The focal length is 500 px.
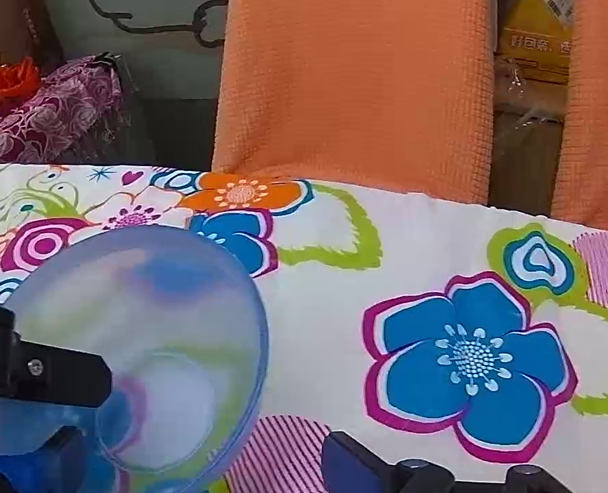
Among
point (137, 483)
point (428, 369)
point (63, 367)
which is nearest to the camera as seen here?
point (63, 367)

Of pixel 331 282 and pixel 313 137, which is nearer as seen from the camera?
pixel 331 282

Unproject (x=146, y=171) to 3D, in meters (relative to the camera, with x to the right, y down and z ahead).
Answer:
(-0.096, -0.048, 0.305)

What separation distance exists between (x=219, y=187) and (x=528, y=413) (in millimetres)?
198

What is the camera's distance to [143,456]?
15.7 cm

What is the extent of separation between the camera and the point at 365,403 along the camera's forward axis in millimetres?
172

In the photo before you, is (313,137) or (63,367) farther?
(313,137)

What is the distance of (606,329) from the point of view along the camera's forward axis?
18.6 cm

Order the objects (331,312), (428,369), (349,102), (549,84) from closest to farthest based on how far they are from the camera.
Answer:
(428,369) → (331,312) → (349,102) → (549,84)

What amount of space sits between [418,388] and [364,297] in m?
0.049

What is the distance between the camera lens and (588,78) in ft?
1.728

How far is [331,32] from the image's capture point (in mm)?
617

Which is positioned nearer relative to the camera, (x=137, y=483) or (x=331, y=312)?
(x=137, y=483)

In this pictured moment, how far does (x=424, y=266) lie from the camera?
0.222m

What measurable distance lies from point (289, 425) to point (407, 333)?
0.059m

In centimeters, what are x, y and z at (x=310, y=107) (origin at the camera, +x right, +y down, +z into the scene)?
(1.3, -18.8, 67.4)

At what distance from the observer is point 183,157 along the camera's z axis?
1.543 metres

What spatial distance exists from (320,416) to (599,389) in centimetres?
10.8

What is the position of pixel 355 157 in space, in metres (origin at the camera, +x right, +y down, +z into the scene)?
(0.070, -0.119, 0.677)

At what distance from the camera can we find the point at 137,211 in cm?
27.3

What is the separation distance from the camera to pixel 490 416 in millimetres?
163

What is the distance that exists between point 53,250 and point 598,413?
273 millimetres

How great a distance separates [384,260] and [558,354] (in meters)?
0.087
